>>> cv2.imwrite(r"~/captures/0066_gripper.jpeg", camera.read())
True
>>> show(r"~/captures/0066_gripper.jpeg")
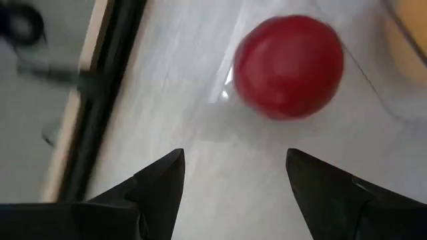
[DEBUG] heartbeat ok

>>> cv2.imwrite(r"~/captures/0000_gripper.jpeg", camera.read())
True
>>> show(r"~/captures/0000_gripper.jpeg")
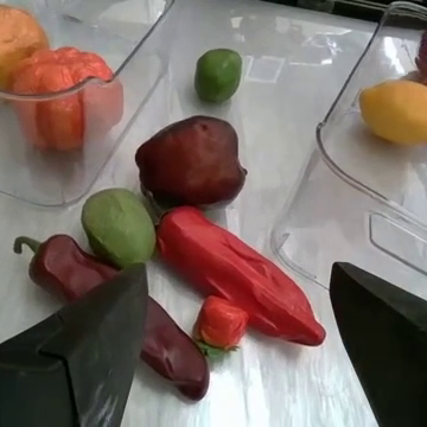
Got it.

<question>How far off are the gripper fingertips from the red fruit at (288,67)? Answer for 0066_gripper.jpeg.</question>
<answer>It measures 6.0 centimetres.</answer>
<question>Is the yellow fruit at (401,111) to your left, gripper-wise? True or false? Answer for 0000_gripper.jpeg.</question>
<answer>false</answer>
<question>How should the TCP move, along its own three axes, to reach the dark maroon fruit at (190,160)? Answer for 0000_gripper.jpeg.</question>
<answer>2.0 centimetres left, 0.1 centimetres up and 15.0 centimetres forward from the fingertips.</answer>
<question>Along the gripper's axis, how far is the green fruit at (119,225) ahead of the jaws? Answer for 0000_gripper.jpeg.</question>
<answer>The green fruit at (119,225) is 11.8 centimetres ahead.</answer>
